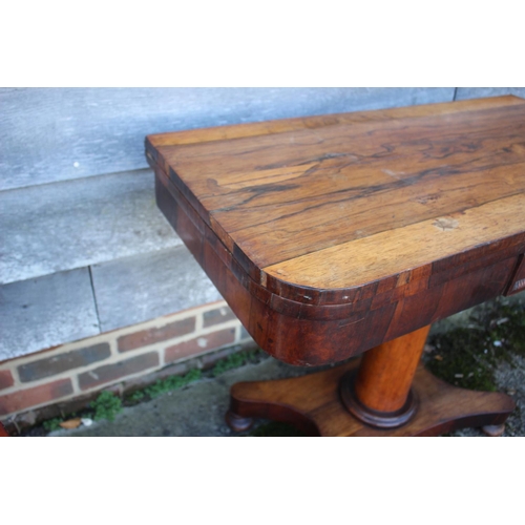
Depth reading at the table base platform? About 5 feet.
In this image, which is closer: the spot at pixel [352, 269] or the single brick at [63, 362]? The spot at pixel [352, 269].
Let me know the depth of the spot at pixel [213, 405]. About 6 feet.
